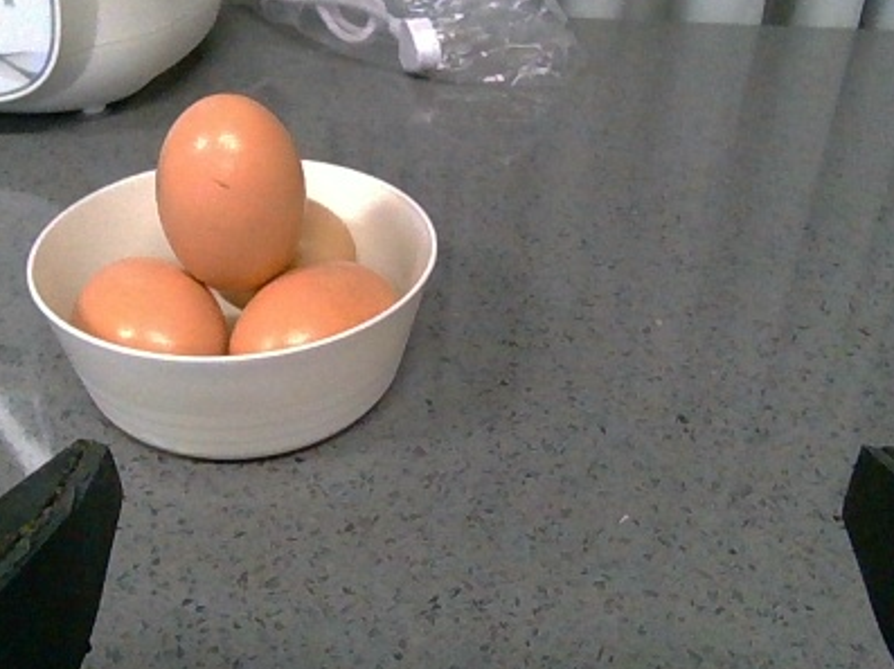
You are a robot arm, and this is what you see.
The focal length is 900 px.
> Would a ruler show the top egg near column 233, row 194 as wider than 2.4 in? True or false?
False
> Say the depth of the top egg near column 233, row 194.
That's 0.244 m.
